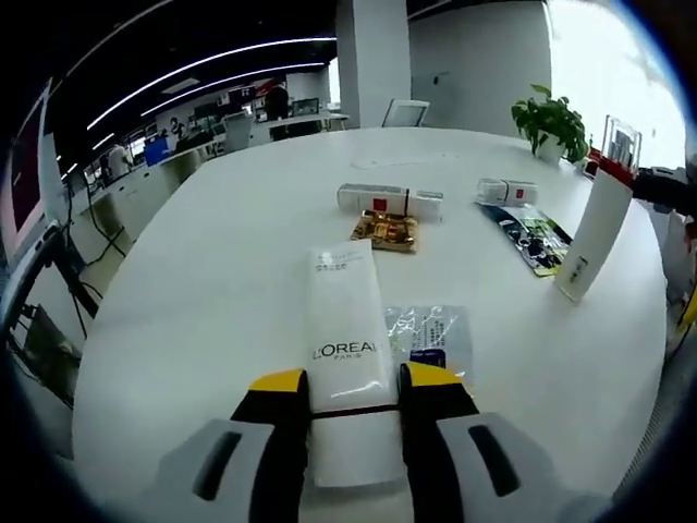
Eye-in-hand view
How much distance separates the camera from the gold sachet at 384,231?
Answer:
The camera is 0.233 metres from the gold sachet at 384,231.
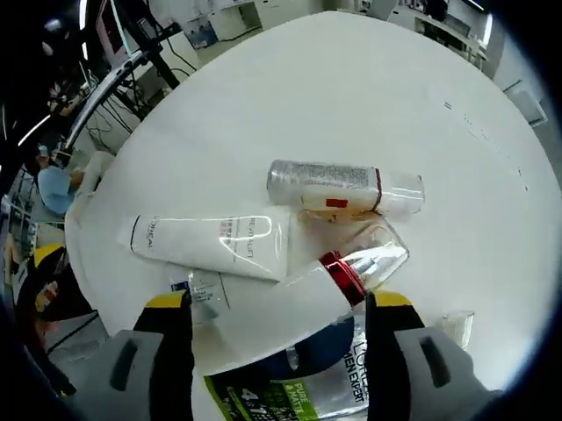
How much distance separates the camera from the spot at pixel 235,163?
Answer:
The camera is 0.182 metres from the spot at pixel 235,163.
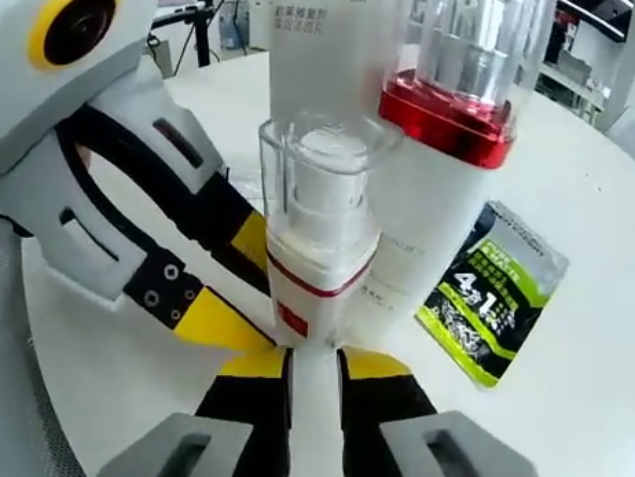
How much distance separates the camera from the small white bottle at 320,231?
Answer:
The camera is 0.069 metres from the small white bottle at 320,231.
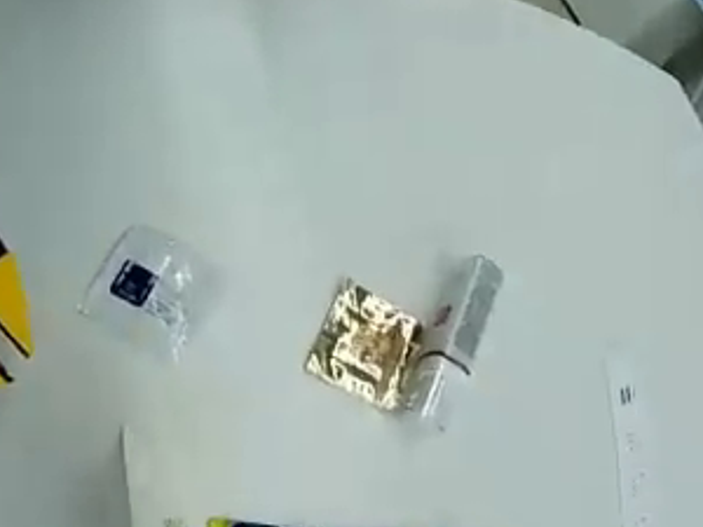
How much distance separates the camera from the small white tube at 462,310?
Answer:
The camera is 0.310 metres from the small white tube at 462,310.
